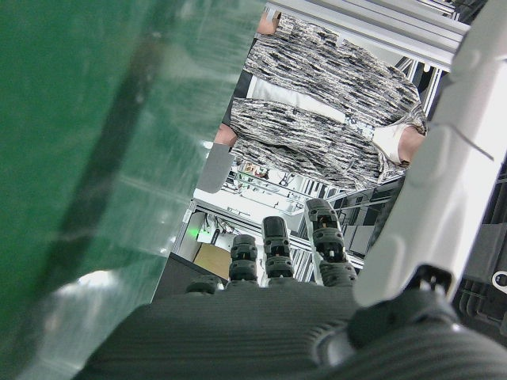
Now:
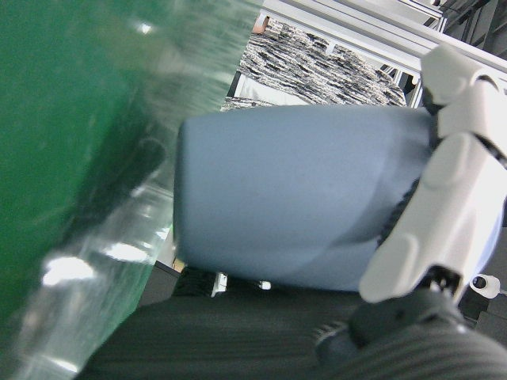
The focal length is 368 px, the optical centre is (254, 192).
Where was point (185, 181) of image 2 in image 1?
moved
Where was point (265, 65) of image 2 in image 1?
[277, 65]
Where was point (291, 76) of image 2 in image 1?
[302, 75]
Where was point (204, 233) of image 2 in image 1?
moved
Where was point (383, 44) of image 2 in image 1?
[393, 35]
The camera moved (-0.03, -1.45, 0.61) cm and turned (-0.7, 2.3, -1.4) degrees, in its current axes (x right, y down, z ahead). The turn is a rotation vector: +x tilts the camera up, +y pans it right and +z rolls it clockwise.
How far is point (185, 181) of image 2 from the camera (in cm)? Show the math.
In image 1: it moved, so can't triangulate
Depth by eye ≈ 12.0 cm
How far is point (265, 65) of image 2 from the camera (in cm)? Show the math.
In image 1: (277, 65)
Lens distortion: small
Corrected for the turn = (277, 65) rotated by (0.7, -2.3, 1.4) degrees = (265, 61)
Shift in y = 61 - 65 = -4 px, too small to triangulate
Depth by eye ≈ 123.1 cm
